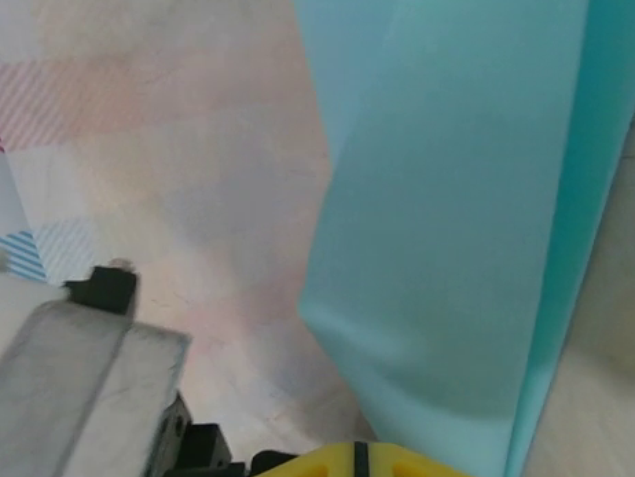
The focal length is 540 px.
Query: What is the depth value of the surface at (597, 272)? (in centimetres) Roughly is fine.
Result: 9 centimetres, roughly.
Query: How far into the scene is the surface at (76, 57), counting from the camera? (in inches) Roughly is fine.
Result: Roughly 11 inches from the viewpoint.
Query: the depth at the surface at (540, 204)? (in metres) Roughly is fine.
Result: The depth is 0.09 metres.
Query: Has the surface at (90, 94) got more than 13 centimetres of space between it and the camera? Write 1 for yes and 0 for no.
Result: 1
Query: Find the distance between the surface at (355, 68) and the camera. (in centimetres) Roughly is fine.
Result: Looks like 11 centimetres.
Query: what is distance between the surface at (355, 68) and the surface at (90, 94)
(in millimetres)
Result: Approximately 201 millimetres.
